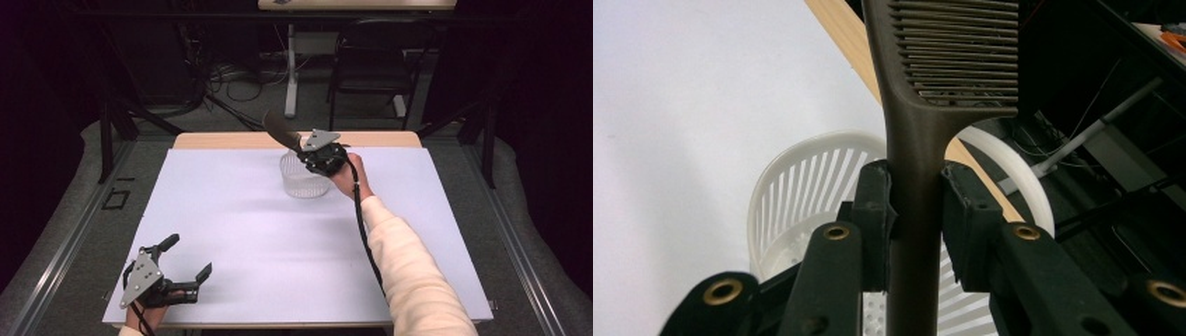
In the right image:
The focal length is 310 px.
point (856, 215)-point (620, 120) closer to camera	point (856, 215)
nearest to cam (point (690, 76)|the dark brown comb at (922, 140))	the dark brown comb at (922, 140)
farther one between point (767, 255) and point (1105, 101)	point (1105, 101)
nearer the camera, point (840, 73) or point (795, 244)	point (795, 244)
